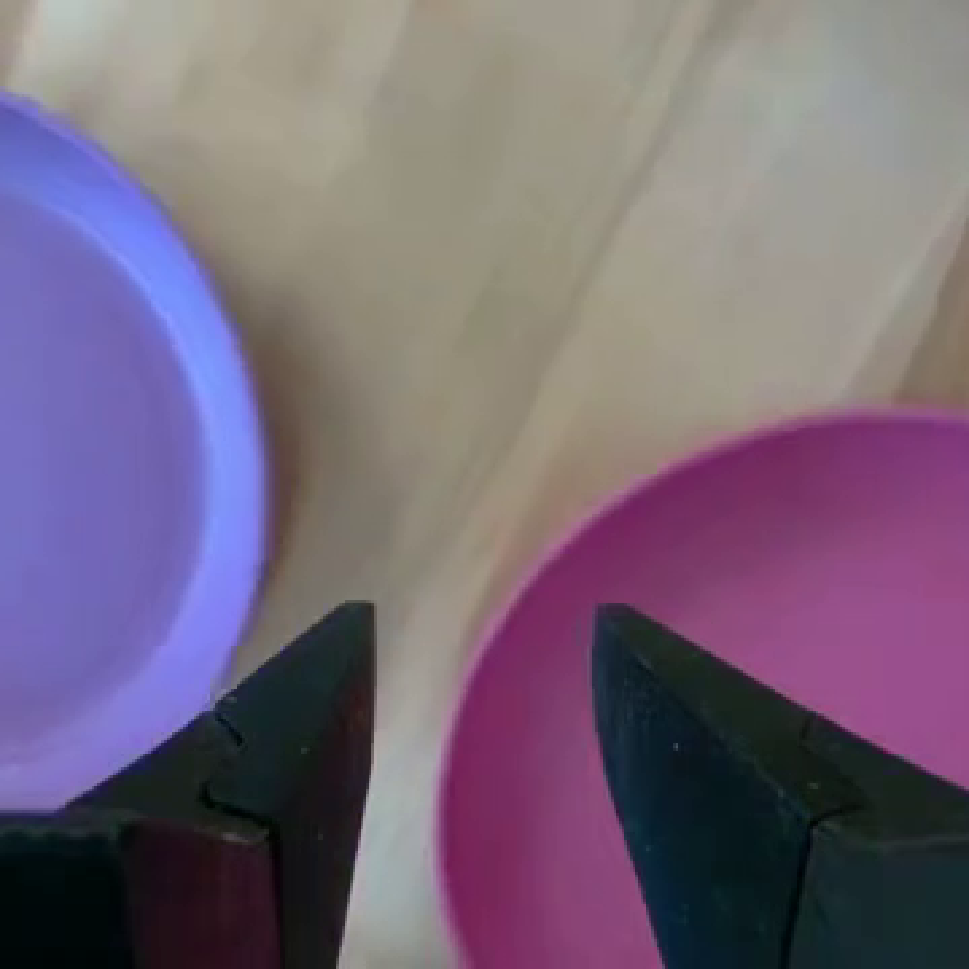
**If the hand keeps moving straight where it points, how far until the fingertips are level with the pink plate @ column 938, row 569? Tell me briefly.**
0.09 m more.

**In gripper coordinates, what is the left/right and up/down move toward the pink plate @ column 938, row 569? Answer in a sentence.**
It's 0.11 m to the right and 0.03 m down in the gripper's frame.

